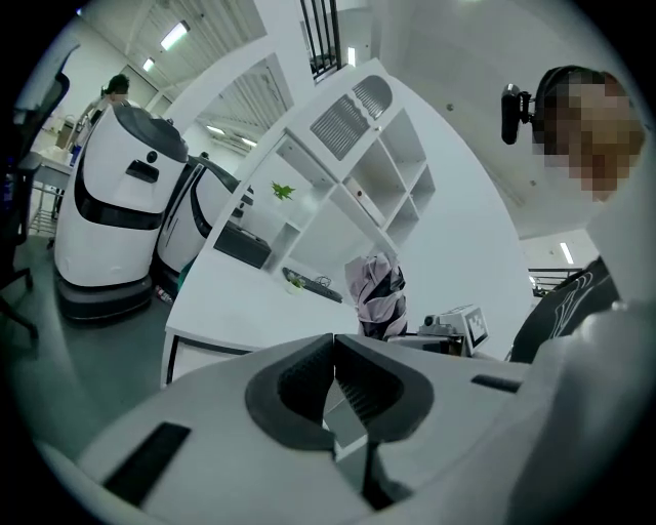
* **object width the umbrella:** 0.065m.
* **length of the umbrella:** 0.107m.
